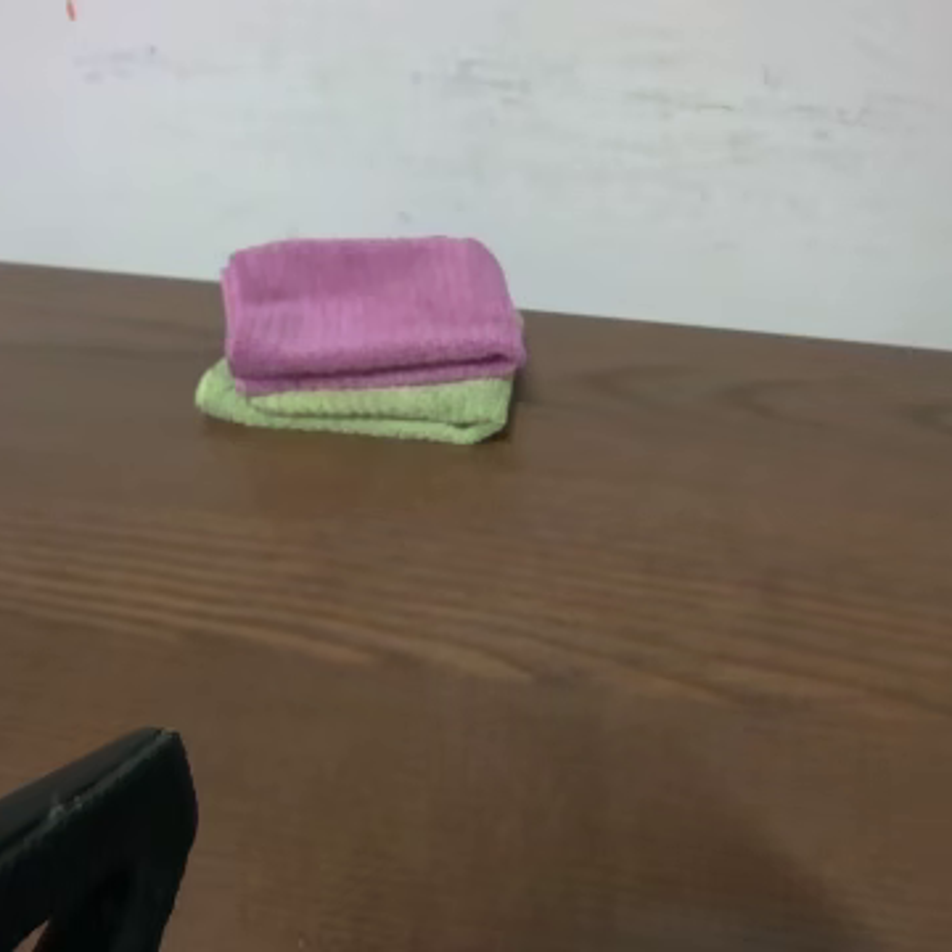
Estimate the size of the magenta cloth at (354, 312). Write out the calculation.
Real span ≈ 15.1 cm
Opposite edges: (229, 319), (512, 305)
Span in the image = √((512 − 229)² + (319 − 305)²) = 283 px
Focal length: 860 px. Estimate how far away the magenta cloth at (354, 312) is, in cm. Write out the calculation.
Depth = focal length × real span / span in the image = 860 × 15.1 / 283 = 45.9 cm
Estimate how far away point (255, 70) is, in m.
0.588
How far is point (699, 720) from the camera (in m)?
0.314
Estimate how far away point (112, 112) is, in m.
0.610
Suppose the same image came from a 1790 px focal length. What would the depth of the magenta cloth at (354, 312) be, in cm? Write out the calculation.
Depth = focal length × real span / span in the image = 1790 × 15.1 / 283 = 95.5 cm
